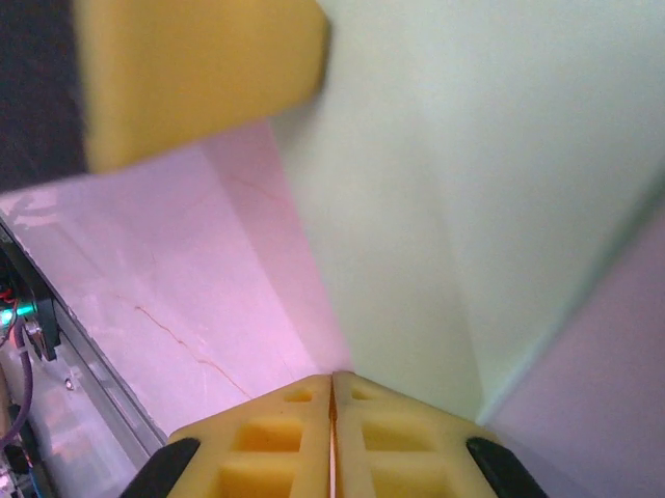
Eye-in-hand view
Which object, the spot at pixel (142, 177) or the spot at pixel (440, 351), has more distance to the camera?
the spot at pixel (142, 177)
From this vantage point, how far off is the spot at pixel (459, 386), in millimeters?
71 mm
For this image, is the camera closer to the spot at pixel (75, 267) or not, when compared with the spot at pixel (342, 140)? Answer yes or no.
no
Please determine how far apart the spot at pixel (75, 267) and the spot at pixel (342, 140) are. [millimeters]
206 mm
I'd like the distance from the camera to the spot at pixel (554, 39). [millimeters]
48 mm
